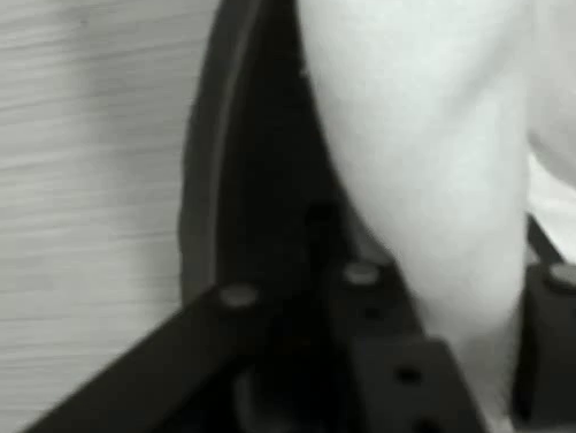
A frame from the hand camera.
The surface at (115, 276) from the surface at (438, 46), distance (inches)? 5.8
Range to the surface at (84, 101) (inches)? 8.6
Depth estimate for the surface at (115, 276), please. Measure in inches. 9.6
Distance to the surface at (47, 138) exceeds distance to the surface at (438, 46) by how much (inches)? 4.2
i need the depth for the surface at (89, 336)
Measure in inches. 10.1
Judge whether the surface at (44, 393) lies more than 7 in away from the camera. yes
